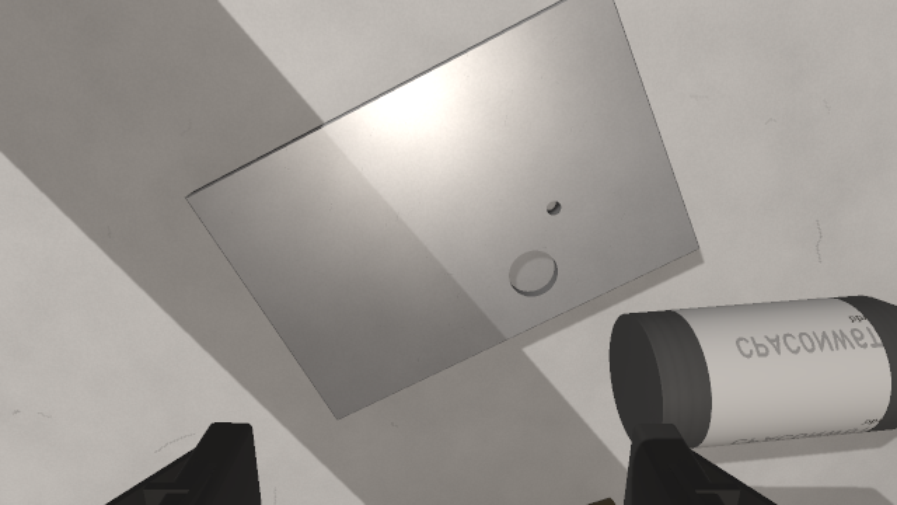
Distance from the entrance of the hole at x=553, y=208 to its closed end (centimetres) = 0.7
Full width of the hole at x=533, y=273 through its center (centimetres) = 1.7
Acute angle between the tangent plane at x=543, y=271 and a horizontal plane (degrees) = 0
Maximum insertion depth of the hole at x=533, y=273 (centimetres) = 0.5
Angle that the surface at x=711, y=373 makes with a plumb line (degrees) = 55
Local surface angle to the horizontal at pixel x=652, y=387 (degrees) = 90
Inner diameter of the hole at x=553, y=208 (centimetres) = 0.5
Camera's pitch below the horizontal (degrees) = 70
